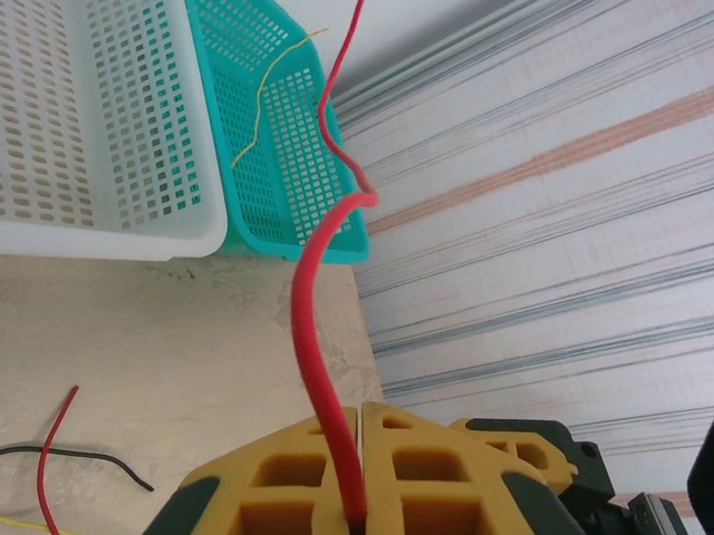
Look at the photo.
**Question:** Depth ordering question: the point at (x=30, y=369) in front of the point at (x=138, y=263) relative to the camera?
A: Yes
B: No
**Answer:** A

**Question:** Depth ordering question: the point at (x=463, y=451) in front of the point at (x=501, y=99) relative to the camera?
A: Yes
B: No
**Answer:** A

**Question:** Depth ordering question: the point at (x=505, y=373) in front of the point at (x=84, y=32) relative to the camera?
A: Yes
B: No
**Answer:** B

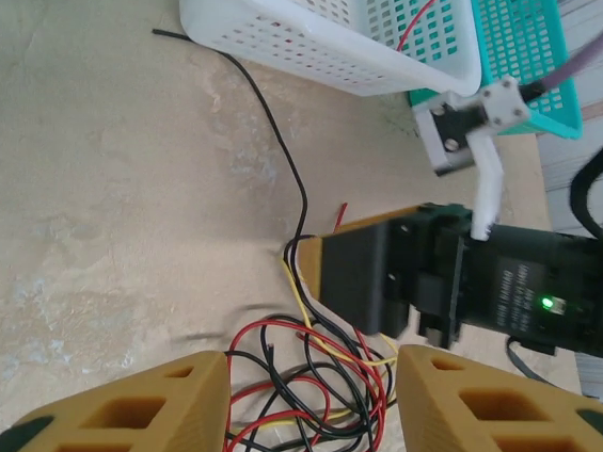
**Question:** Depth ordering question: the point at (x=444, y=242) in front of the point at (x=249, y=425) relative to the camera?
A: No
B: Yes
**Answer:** B

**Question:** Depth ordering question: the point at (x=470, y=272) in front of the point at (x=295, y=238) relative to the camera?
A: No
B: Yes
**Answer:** B

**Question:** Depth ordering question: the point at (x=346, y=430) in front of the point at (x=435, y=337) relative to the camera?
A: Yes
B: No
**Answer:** B

